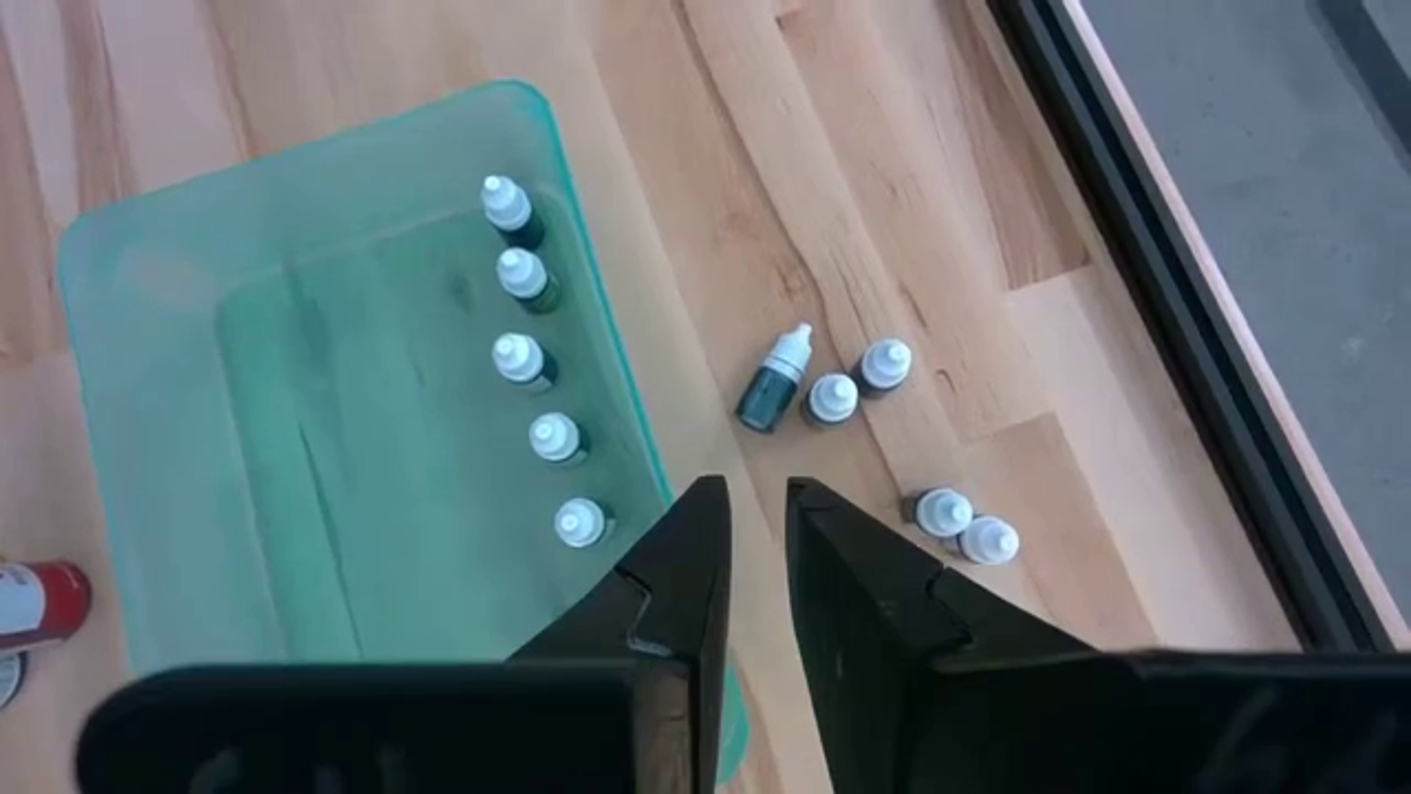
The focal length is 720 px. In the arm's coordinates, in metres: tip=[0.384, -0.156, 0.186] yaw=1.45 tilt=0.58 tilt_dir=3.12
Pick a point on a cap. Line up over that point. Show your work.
Cap: pixel (501, 195)
Where the gripper would land: (755, 537)
Gap right in the image: about -0.099 m
Gap up in the image: about 0.130 m
Image right, in the arm's axes = (cos(yaw), sin(yaw)) = (cos(1.45), sin(1.45)) = (0.121, 0.993)
Image up, in the arm's axes = (-sin(yaw), cos(yaw)) = (-0.993, 0.121)
Move = gap right * image right + gap up * image up = -0.099 * (0.121, 0.993) + 0.130 * (-0.993, 0.121) = (-0.141, -0.083) m
Target = tip + move = (0.384, -0.156) + (-0.141, -0.083) = (0.243, -0.239) m
Length of the move = sqrt((-0.141)^2 + (-0.083)^2) = 0.164 m
Lined up already (within 0.02 m)? 0.164 >= 0.02, so no
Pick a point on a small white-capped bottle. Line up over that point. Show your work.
Small white-capped bottle: pixel (525, 365)
Where the gripper would land: (755, 537)
Gap right in the image: about -0.087 m
Gap up in the image: about 0.063 m
Image right, in the arm's axes = (cos(yaw), sin(yaw)) = (cos(1.45), sin(1.45)) = (0.121, 0.993)
Image up, in the arm's axes = (-sin(yaw), cos(yaw)) = (-0.993, 0.121)
Move = gap right * image right + gap up * image up = -0.087 * (0.121, 0.993) + 0.063 * (-0.993, 0.121) = (-0.073, -0.079) m
Target = tip + move = (0.384, -0.156) + (-0.073, -0.079) = (0.311, -0.235) m
Length of the move = sqrt((-0.073)^2 + (-0.079)^2) = 0.108 m
Lined up already (within 0.02 m)? 0.108 >= 0.02, so no
